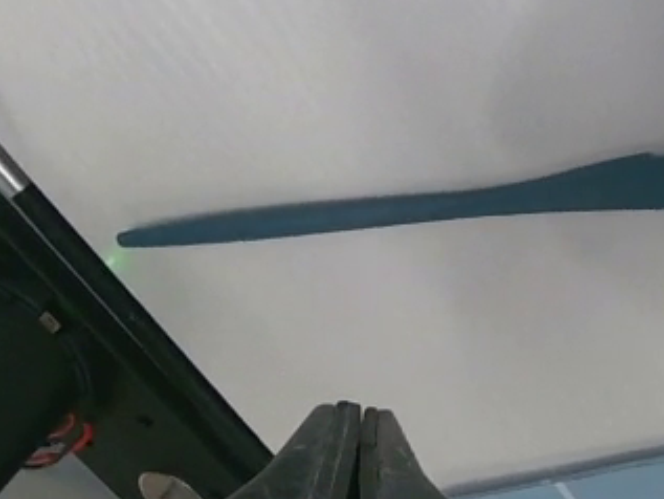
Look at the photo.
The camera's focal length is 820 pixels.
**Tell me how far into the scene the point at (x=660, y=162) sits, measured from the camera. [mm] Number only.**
178

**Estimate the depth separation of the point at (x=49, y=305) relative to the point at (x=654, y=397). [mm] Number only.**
62

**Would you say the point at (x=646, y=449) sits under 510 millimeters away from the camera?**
yes

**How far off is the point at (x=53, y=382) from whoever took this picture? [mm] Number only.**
269

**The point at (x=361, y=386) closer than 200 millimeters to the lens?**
no

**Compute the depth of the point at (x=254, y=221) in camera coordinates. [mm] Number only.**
237

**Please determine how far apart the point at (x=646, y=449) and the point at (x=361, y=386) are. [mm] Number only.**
88

